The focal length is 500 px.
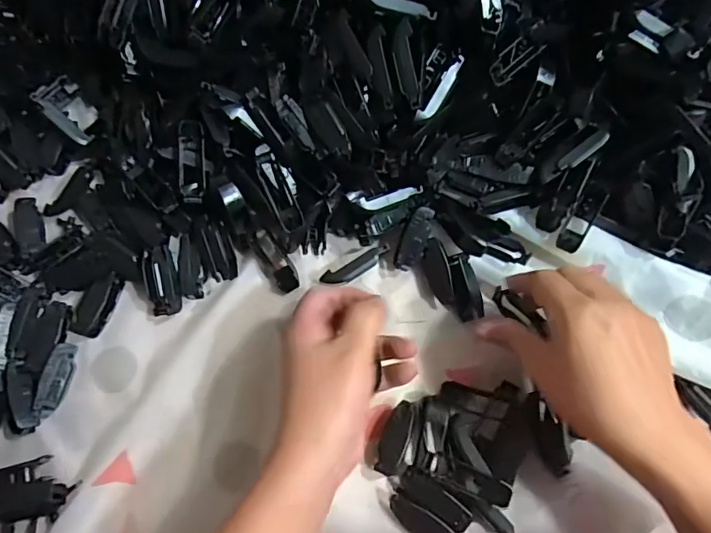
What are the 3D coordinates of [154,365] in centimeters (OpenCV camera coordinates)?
(-14.1, 6.9, 35.4)

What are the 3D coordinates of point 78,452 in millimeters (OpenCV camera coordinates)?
(-186, 125, 338)

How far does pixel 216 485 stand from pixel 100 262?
0.17 m

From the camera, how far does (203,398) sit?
348 mm

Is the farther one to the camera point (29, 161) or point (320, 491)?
point (29, 161)

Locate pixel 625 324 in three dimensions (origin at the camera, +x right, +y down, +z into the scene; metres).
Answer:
(0.149, 0.032, 0.277)

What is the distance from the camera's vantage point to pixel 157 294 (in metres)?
0.35

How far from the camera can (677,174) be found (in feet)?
1.10

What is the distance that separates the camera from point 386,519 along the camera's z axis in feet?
1.09

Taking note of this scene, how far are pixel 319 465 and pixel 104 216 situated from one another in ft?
0.81

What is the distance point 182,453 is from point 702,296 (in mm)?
369

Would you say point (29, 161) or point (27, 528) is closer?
point (27, 528)

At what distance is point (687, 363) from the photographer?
0.33 m

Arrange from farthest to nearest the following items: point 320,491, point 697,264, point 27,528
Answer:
point 697,264 > point 27,528 > point 320,491

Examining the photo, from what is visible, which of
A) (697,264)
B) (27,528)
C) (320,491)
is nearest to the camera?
(320,491)

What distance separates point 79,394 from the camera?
0.35m

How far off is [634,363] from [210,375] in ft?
0.87

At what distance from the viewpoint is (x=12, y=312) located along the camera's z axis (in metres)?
0.35

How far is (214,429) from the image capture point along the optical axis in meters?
0.34

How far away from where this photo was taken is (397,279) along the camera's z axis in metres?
0.38

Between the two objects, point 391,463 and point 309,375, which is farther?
point 391,463

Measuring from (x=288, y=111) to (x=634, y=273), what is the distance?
266 mm

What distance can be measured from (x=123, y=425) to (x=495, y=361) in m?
0.26
